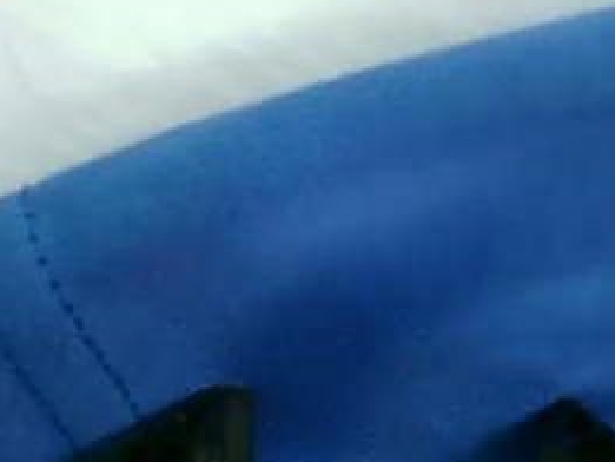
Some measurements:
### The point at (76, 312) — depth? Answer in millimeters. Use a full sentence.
The estimated depth of the point at (76, 312) from the camera is 119 mm.

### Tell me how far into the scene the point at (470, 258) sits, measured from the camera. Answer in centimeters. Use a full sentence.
The point at (470, 258) appears at a camera distance of 12.1 cm.

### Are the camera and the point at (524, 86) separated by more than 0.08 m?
Yes

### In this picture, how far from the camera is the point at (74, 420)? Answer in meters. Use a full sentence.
The z-distance from the camera to the point at (74, 420) is 0.124 m.

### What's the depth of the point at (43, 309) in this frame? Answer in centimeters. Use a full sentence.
The point at (43, 309) has a depth from the camera of 11.9 cm.

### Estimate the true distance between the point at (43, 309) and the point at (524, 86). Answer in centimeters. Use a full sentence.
The 3D distance between the point at (43, 309) and the point at (524, 86) comes to 5.8 cm.

